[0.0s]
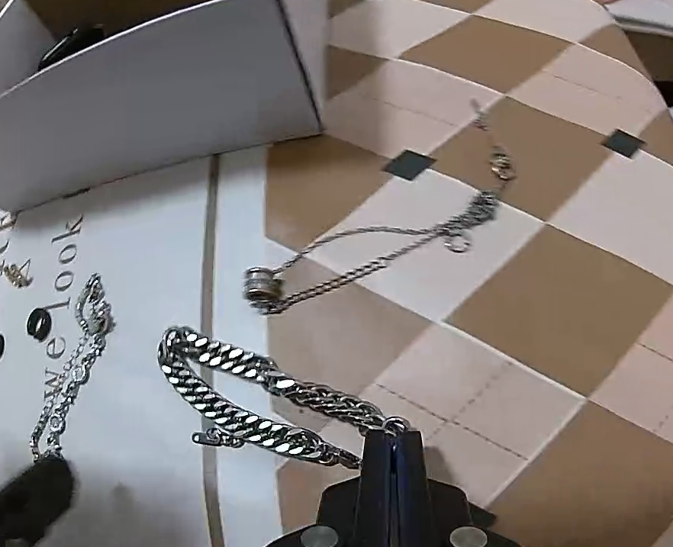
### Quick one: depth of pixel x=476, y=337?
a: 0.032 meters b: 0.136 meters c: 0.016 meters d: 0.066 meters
b

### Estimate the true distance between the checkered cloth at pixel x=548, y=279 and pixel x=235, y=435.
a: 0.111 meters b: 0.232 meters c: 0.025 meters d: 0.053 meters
a

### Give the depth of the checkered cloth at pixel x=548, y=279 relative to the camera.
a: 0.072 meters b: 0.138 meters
b

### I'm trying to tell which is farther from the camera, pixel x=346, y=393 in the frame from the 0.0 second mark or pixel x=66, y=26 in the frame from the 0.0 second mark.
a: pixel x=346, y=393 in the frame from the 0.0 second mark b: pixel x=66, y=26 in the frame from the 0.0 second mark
b

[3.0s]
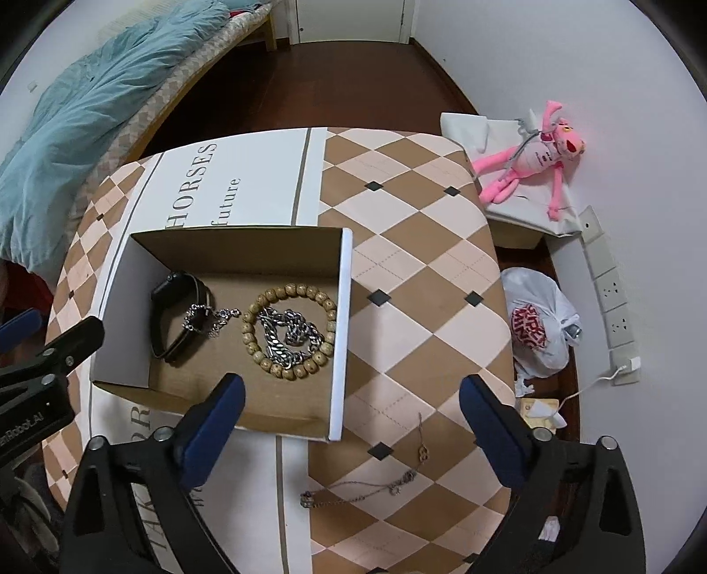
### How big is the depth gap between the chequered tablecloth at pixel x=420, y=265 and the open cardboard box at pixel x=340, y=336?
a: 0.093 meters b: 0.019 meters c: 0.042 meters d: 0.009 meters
a

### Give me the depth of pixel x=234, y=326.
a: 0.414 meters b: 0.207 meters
b

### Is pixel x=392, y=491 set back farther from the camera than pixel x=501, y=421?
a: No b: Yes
b

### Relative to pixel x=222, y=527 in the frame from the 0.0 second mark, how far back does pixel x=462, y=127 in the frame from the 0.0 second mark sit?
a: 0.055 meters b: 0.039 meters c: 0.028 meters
b

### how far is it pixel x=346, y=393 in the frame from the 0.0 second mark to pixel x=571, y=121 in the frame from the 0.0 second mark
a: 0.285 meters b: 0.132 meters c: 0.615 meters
b

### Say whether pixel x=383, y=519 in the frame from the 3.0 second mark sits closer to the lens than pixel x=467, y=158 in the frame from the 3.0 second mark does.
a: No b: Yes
b

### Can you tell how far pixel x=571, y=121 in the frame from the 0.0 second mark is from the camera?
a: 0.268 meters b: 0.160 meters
b

